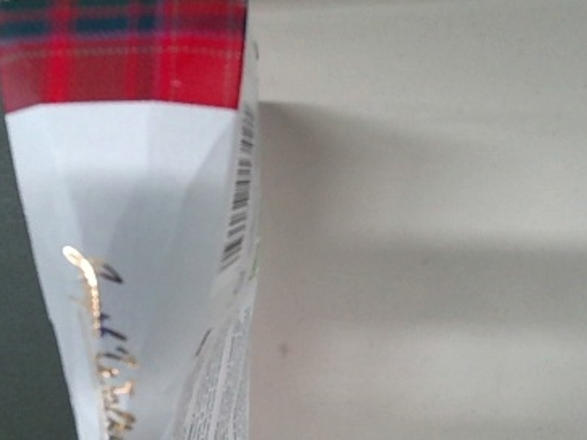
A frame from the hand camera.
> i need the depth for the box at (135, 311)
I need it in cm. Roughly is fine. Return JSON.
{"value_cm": 9}
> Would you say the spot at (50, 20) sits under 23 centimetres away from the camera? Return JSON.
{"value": true}
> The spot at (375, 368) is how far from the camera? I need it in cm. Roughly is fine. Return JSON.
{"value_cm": 23}
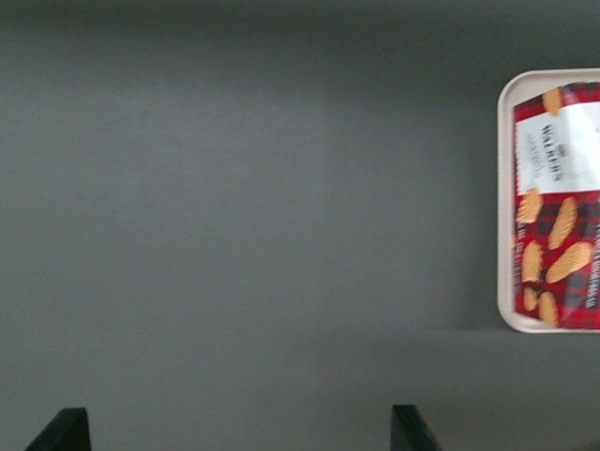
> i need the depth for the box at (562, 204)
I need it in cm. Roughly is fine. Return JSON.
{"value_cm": 47}
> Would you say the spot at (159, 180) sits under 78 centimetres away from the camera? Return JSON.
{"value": true}
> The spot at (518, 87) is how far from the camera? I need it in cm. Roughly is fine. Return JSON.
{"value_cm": 54}
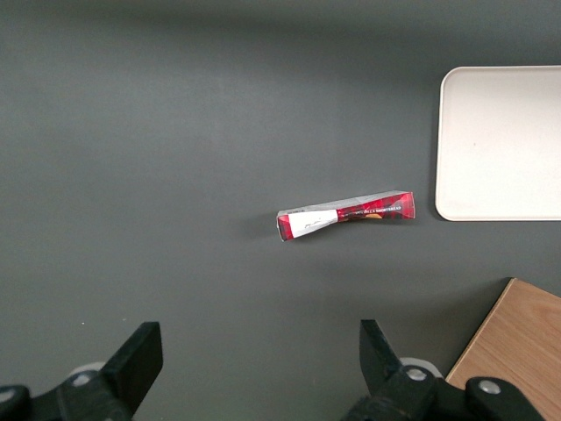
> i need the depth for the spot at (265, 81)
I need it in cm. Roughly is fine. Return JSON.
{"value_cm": 60}
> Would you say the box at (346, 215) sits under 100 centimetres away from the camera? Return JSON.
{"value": true}
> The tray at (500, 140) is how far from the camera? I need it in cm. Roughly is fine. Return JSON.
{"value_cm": 60}
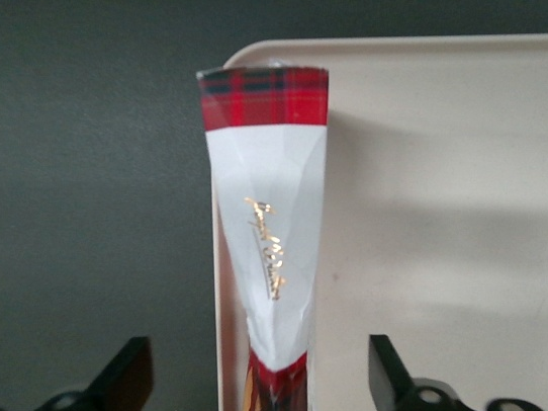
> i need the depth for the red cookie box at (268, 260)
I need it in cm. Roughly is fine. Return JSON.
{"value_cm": 12}
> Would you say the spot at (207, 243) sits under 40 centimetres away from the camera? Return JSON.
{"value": true}
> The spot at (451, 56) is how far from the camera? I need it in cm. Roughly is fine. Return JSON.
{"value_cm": 21}
